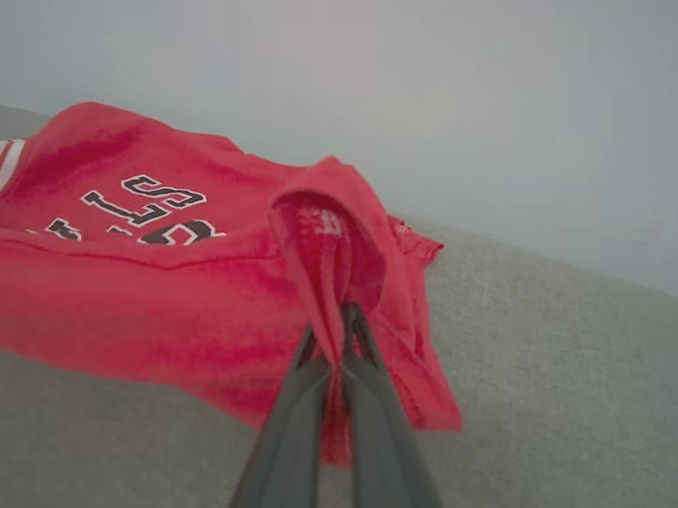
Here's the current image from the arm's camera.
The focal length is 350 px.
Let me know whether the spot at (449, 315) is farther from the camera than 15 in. no
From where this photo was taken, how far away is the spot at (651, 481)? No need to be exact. around 19 cm
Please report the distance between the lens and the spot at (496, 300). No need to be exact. around 26 cm
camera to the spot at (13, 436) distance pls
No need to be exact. around 18 cm
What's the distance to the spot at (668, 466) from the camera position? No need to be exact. around 20 cm
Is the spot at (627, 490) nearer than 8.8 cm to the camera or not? no
